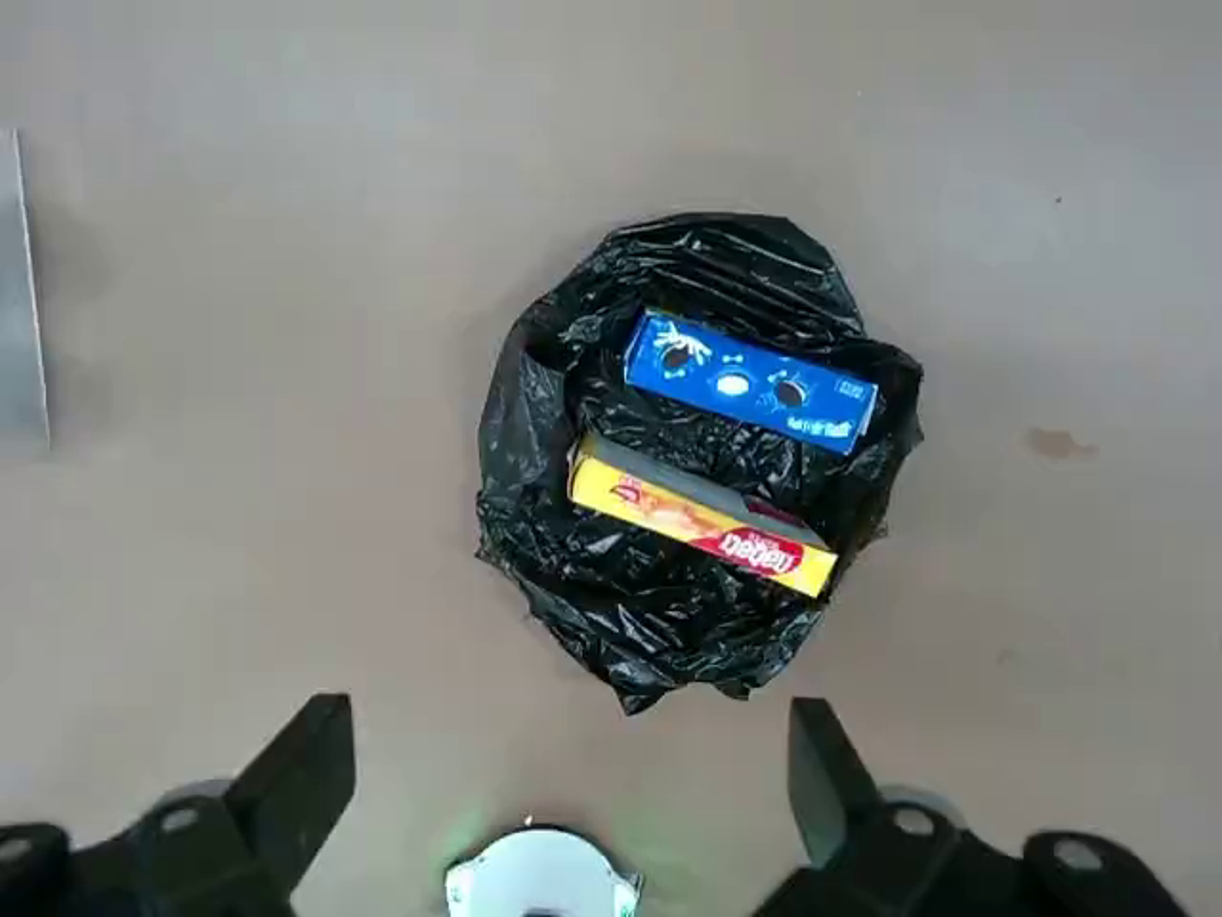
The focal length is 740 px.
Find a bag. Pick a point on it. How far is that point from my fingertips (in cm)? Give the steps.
Where the fingertips would meet: pixel (575, 709), depth ≈ 15.6 cm
Bag: pixel (631, 612), depth ≈ 59.7 cm
Ahead = object depth − fingertip depth = 59.7 − 15.6 = 44.1 cm
Right of the fingertips ≈ 2.2 cm
Down from the fingertips ≈ 6.5 cm
Distance = √(ahead² + right² + down²) = √(44.1² + 2.2² + 6.5²) = 44.6 cm
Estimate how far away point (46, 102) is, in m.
0.504
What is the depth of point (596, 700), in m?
0.677
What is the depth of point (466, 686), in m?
0.667
